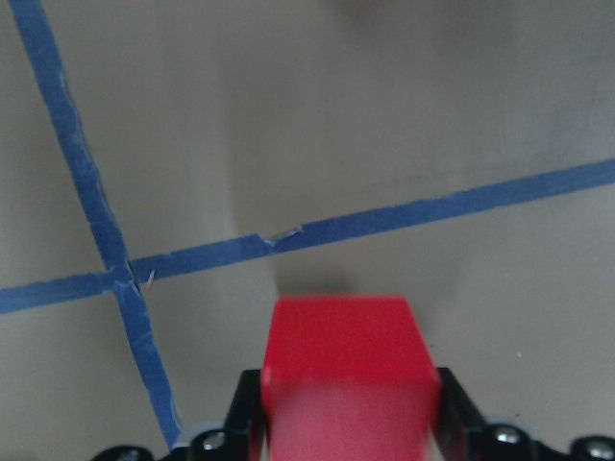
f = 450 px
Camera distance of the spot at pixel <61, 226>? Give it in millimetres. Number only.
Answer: 163
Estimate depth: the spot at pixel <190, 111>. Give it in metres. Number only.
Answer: 0.15
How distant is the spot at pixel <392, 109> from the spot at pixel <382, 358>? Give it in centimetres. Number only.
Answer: 9
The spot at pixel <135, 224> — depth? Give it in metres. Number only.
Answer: 0.16
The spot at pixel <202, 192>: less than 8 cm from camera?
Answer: No
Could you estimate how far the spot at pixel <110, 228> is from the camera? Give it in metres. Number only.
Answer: 0.16
